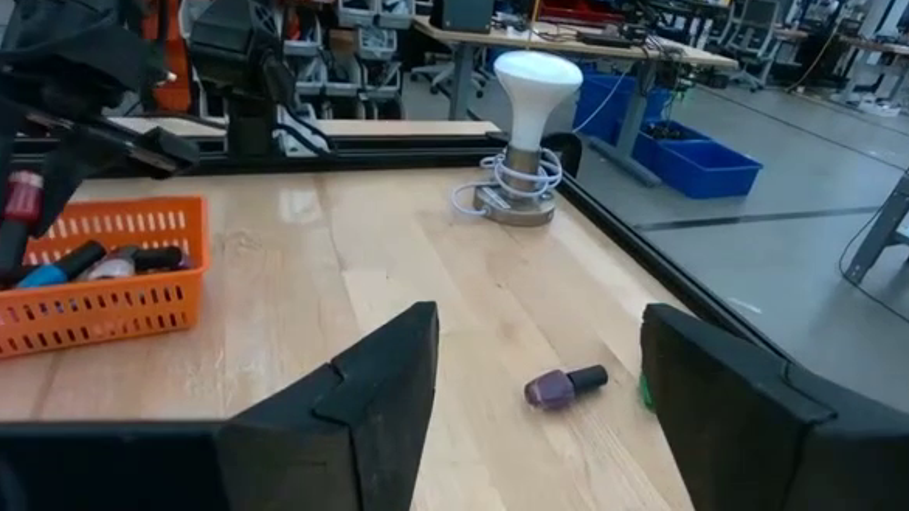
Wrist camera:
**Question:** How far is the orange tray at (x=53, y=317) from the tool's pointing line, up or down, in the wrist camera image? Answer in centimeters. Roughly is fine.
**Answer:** down: 10 centimetres

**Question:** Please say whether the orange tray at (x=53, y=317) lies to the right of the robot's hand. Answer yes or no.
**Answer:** no

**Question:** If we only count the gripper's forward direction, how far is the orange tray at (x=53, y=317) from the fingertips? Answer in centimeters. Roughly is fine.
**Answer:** 17 centimetres

